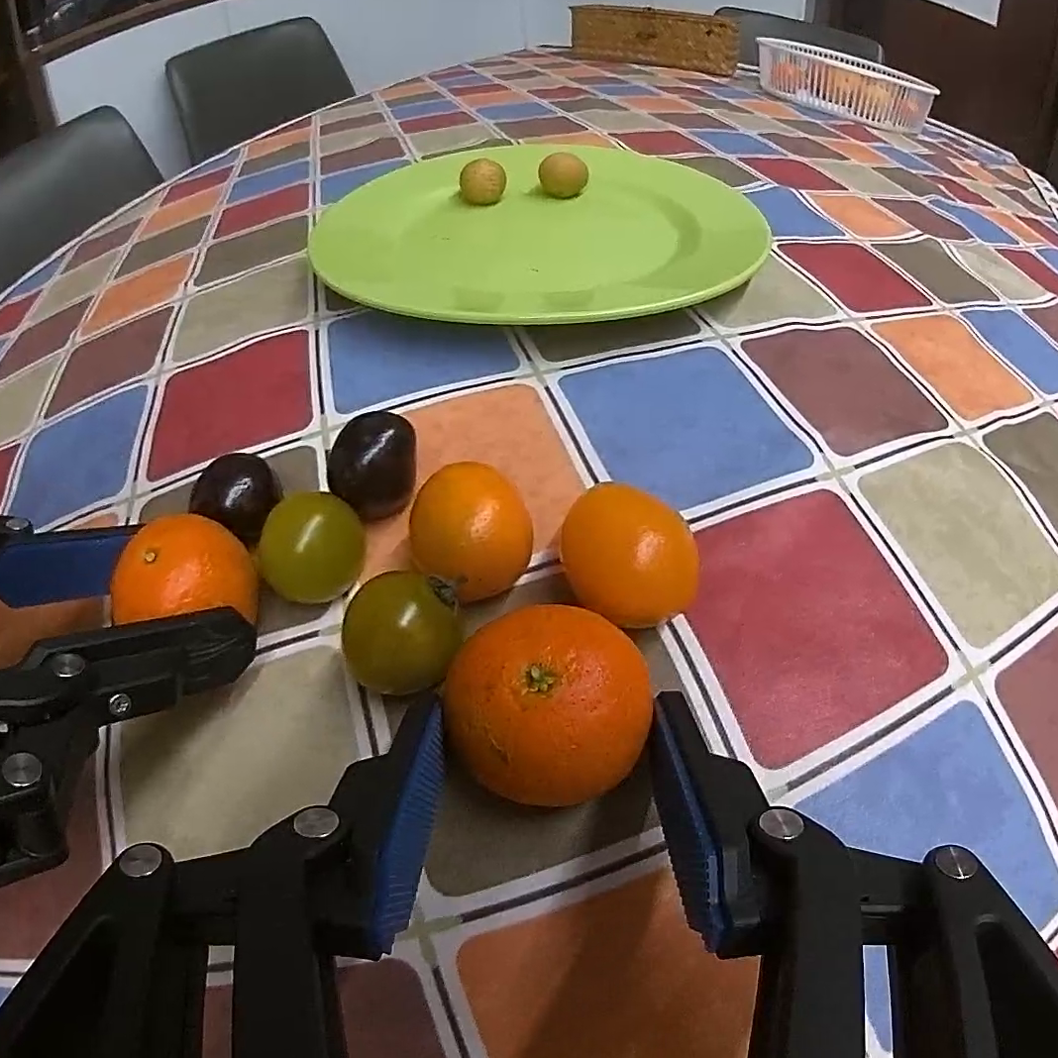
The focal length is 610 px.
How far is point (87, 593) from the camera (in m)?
0.129
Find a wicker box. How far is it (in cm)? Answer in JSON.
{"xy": [656, 37], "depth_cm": 67.4}
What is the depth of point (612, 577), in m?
0.133
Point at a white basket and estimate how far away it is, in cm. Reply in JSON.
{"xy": [876, 94], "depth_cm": 52.6}
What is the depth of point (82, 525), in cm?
17.4
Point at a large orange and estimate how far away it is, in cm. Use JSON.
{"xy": [546, 693], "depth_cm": 10.5}
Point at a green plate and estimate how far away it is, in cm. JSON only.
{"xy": [656, 238], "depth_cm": 27.1}
